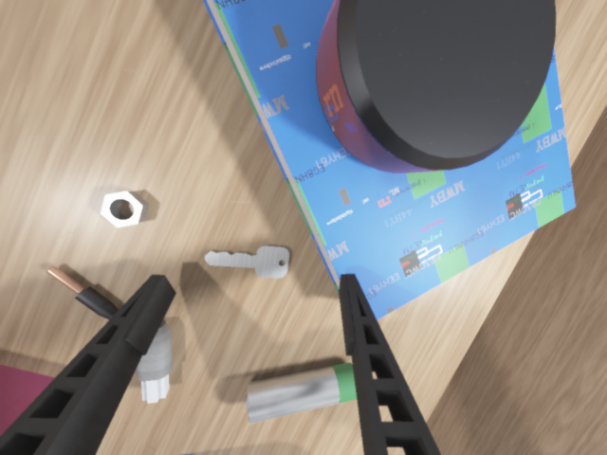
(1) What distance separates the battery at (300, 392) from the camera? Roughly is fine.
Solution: Approximately 14 centimetres.
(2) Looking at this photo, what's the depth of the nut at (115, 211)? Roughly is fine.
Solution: Its depth is about 12 centimetres.
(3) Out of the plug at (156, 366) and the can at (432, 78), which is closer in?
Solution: The can, it seems.
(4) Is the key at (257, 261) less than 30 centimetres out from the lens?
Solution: yes
